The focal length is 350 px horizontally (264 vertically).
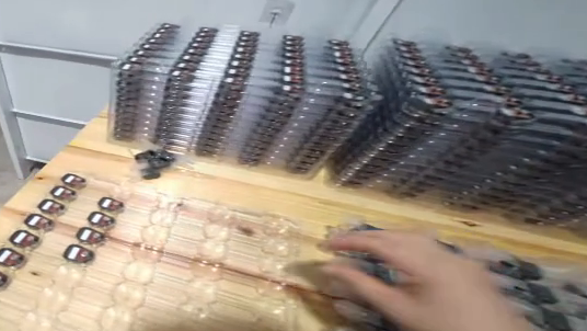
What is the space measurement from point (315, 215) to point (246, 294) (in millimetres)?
192

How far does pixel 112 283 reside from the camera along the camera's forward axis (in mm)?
335

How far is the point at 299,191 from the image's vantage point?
0.587 metres

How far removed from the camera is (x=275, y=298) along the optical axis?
0.408 metres

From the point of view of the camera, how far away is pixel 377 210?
61.0 centimetres

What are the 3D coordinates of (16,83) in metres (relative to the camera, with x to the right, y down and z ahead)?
(-0.821, -0.373, 0.905)

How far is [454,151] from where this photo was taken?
0.573 metres

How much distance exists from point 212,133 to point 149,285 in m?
0.316

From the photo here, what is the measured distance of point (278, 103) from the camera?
20.38 inches

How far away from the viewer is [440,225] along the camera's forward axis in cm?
62.9

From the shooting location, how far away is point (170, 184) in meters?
0.503

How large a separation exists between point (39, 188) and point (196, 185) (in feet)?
0.759

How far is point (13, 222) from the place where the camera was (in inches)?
13.12

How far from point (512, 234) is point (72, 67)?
115.3cm

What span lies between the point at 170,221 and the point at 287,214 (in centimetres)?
16.3

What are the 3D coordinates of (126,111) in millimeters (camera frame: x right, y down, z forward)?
(-237, -117, 513)

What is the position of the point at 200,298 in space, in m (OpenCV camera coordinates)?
(-0.085, 0.187, 0.367)
